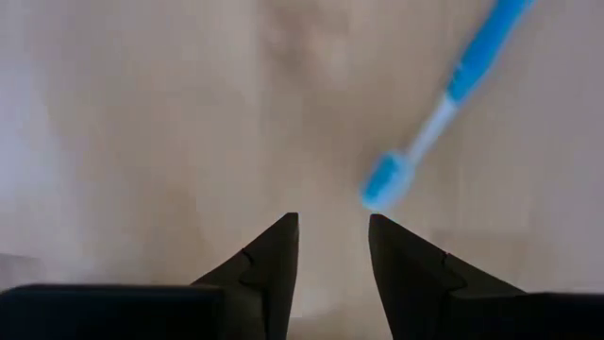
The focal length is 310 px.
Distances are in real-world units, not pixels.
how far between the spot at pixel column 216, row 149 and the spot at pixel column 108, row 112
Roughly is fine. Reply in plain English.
Looks like 0.07 m.

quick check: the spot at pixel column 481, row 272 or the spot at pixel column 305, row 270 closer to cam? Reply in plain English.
The spot at pixel column 481, row 272 is closer.

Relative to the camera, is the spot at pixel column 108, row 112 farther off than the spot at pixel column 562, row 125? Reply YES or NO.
YES

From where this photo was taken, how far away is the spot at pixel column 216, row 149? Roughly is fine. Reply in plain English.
The depth is 0.18 m.

